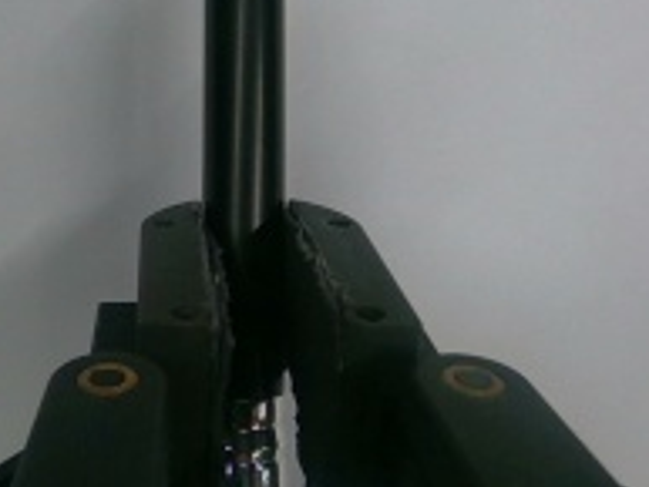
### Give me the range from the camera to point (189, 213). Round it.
4 in

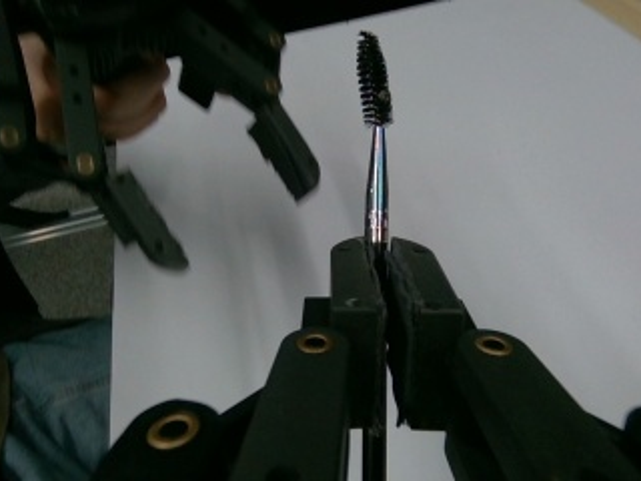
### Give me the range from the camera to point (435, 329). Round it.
3 in

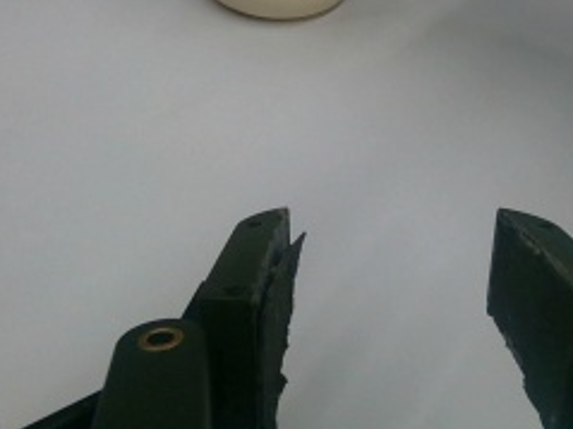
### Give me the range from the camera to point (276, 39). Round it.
12 in

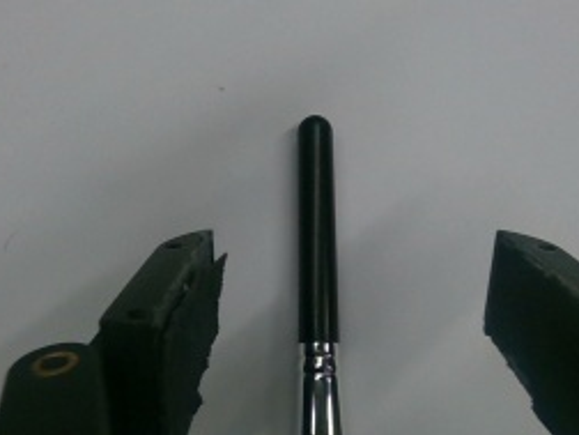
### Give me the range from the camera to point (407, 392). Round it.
6 in

